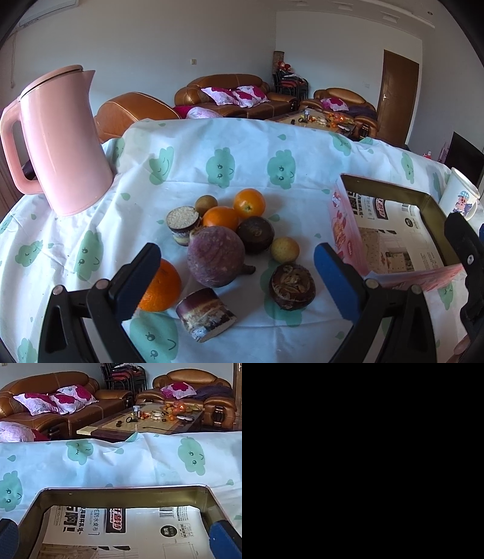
Which is the closer of the two, the surface at (156, 535) or the surface at (181, 404)? Answer in a sentence.
Checking the surface at (156, 535) against the surface at (181, 404), the one with less depth is the surface at (156, 535).
Find how much deeper the surface at (48, 374) is than the surface at (176, 416) in this image. In metres, please. Answer in a sentence.
Depth-wise, the surface at (48, 374) exceeds the surface at (176, 416) by 0.9 m.
Under 0.53 m from the camera, the open tin box @ (126, 546)?
yes
